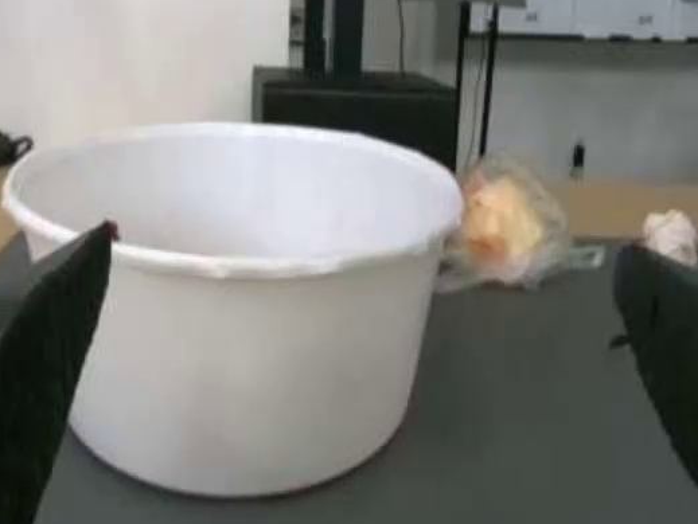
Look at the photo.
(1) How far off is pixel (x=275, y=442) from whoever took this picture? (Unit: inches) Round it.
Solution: 11 in
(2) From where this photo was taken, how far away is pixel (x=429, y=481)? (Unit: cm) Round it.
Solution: 31 cm
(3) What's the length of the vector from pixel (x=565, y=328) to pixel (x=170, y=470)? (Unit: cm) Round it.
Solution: 29 cm
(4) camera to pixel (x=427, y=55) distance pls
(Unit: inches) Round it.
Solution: 122 in
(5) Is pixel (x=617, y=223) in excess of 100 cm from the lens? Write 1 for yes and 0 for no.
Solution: 0
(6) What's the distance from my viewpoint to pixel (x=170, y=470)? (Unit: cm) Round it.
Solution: 28 cm
